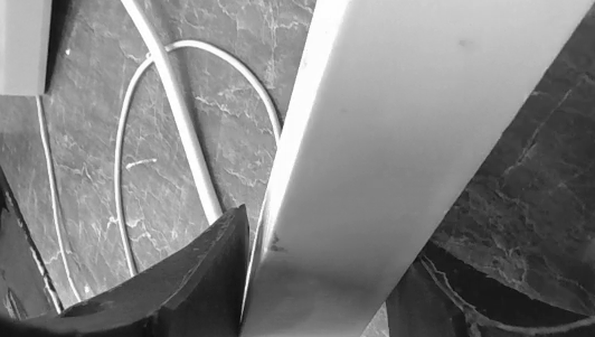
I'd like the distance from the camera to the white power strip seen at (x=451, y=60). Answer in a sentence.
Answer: Seen from the camera, the white power strip seen at (x=451, y=60) lies at a depth of 7.1 centimetres.
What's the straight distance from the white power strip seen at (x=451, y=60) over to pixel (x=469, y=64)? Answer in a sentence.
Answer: From the white power strip seen at (x=451, y=60) to pixel (x=469, y=64) it is 0.3 centimetres.
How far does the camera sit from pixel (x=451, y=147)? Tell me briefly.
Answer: The camera sees pixel (x=451, y=147) at a depth of 8.1 centimetres.
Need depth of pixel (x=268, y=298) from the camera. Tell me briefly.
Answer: Pixel (x=268, y=298) has a depth from the camera of 11.6 centimetres.
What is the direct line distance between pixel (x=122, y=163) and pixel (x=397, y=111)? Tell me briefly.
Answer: As the crow flies, pixel (x=122, y=163) to pixel (x=397, y=111) is 24.0 centimetres.
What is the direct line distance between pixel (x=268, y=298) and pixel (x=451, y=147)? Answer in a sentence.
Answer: The vector from pixel (x=268, y=298) to pixel (x=451, y=147) has a length of 5.9 centimetres.
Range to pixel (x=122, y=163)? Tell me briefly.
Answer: The distance between the lens and pixel (x=122, y=163) is 28.7 centimetres.
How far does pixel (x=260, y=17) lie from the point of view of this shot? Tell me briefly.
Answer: In camera coordinates, pixel (x=260, y=17) has a depth of 20.0 centimetres.
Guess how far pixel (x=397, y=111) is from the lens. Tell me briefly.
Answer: The distance between the lens and pixel (x=397, y=111) is 7.8 centimetres.
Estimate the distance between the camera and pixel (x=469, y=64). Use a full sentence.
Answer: The distance between the camera and pixel (x=469, y=64) comes out to 7.1 centimetres.
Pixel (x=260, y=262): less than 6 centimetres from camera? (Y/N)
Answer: N.
